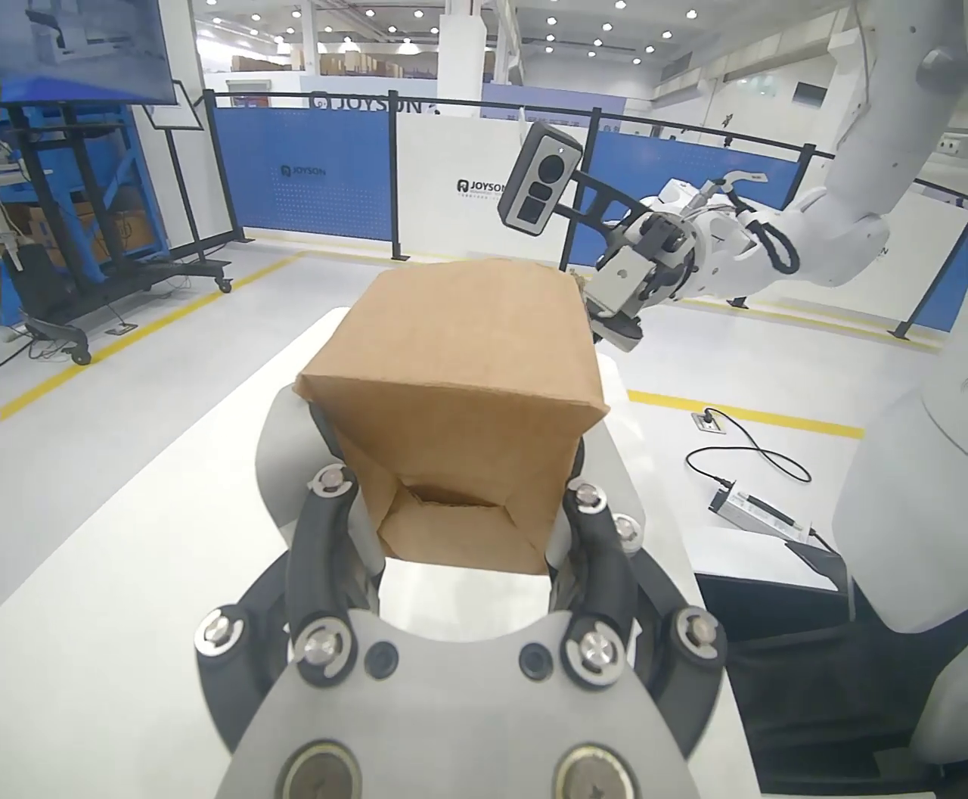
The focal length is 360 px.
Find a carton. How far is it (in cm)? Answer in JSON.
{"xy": [461, 364], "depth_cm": 9.3}
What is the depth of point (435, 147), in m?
2.635
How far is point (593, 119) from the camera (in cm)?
236.9
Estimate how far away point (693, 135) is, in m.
2.668
